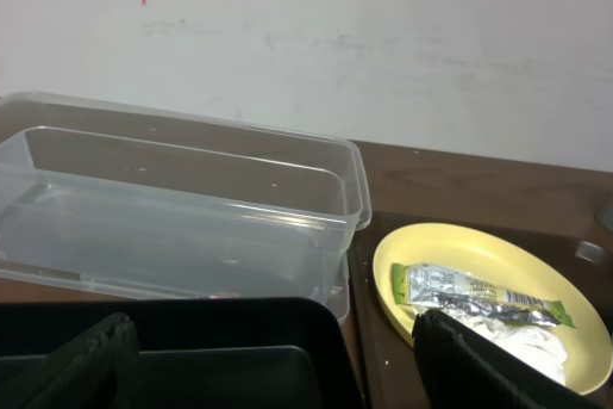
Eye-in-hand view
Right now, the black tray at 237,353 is 19.3 cm from the gripper tips.
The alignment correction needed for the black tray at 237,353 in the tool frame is 2.4 cm left and 14.6 cm down.
